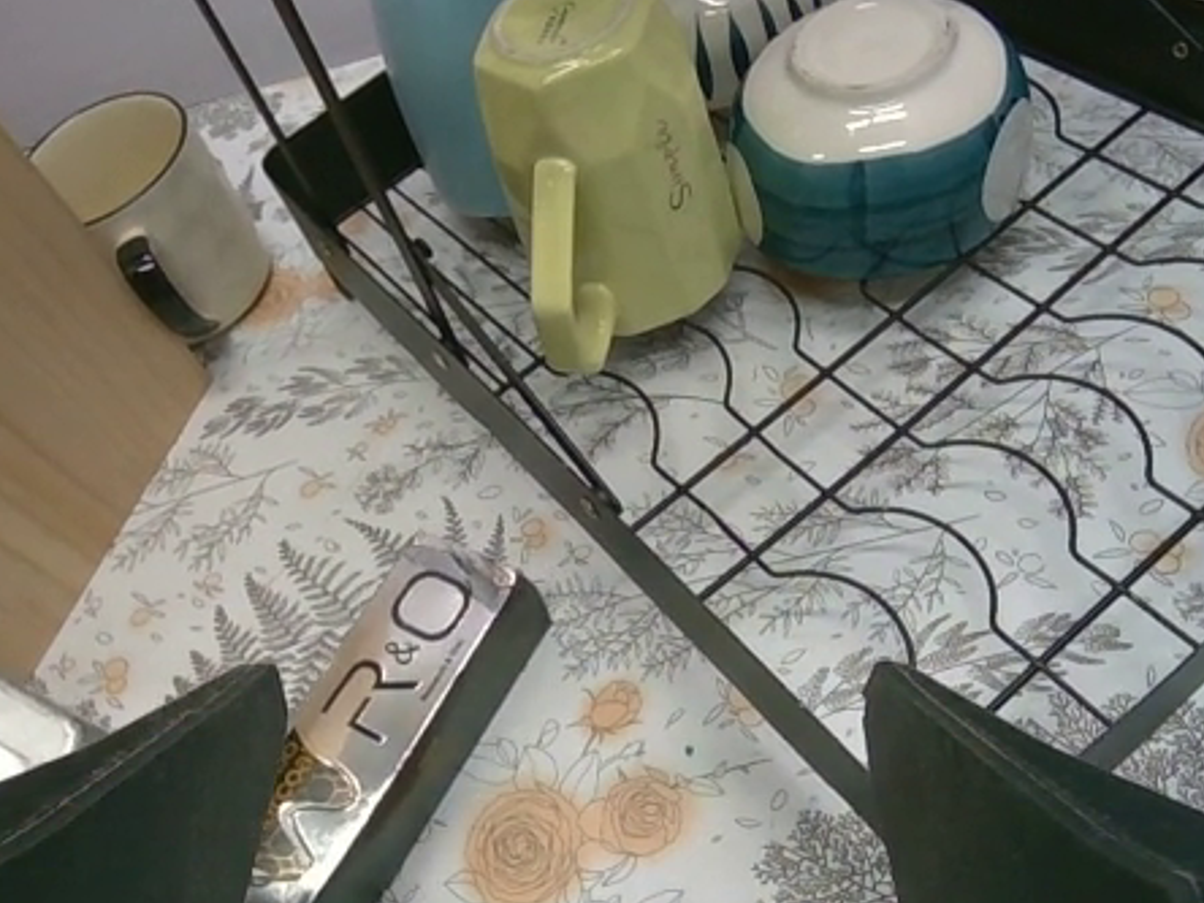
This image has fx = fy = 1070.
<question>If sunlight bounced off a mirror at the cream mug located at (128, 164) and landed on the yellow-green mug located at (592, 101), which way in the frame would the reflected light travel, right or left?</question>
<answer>right</answer>
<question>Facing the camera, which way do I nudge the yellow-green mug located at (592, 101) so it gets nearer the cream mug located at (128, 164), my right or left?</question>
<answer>right</answer>
